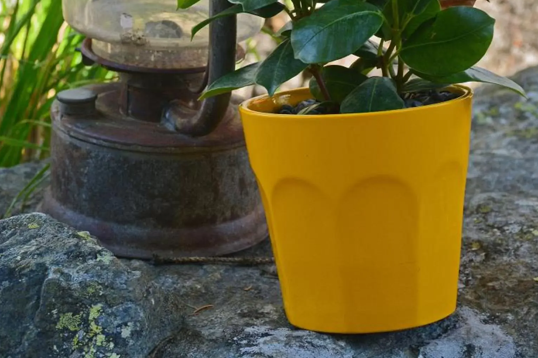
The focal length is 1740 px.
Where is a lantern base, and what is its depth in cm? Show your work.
Location: (150, 179)
Edges: (52, 141), (264, 226)
Span in pixels = sqrt((264 - 52)**2 + (226 - 141)**2) = 228 px
True span ~ 11.9 cm
Depth = focal length * true span / span in pixels = 1740 * 11.9 / 228 = 90.8 cm
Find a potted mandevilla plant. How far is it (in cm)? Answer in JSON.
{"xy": [360, 32], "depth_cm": 75.9}
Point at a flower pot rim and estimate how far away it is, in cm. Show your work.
Location: (343, 114)
Edges: (239, 107), (470, 97)
Span in pixels = sqrt((470 - 239)**2 + (107 - 97)**2) = 231 px
True span ~ 10.9 cm
Depth = focal length * true span / span in pixels = 1740 * 10.9 / 231 = 82.1 cm
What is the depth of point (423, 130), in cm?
78.1
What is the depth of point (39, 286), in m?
0.775
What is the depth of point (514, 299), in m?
0.845
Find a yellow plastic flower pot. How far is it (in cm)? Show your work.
Location: (363, 209)
Edges: (308, 91), (399, 327)
Span in pixels = sqrt((399 - 308)**2 + (327 - 91)**2) = 253 px
True span ~ 11.6 cm
Depth = focal length * true span / span in pixels = 1740 * 11.6 / 253 = 79.8 cm
